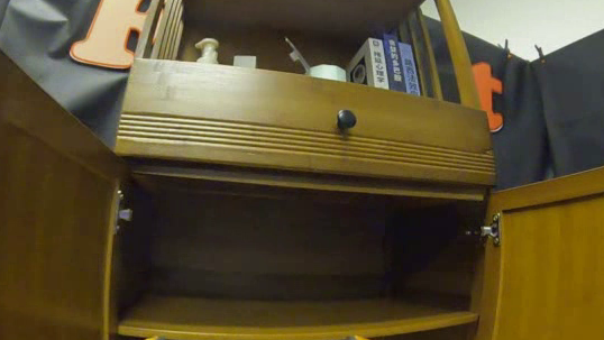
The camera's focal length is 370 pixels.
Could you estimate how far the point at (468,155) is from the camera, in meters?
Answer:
The depth is 0.498 meters.
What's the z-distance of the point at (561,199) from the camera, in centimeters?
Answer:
Looks like 37.6 centimeters.
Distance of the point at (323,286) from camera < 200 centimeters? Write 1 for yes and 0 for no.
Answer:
1
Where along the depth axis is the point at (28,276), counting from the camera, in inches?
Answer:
7.2 inches or so.
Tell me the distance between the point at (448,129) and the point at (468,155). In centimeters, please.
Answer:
The distance is about 5.3 centimeters.
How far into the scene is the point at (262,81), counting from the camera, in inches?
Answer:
It's 17.4 inches away.
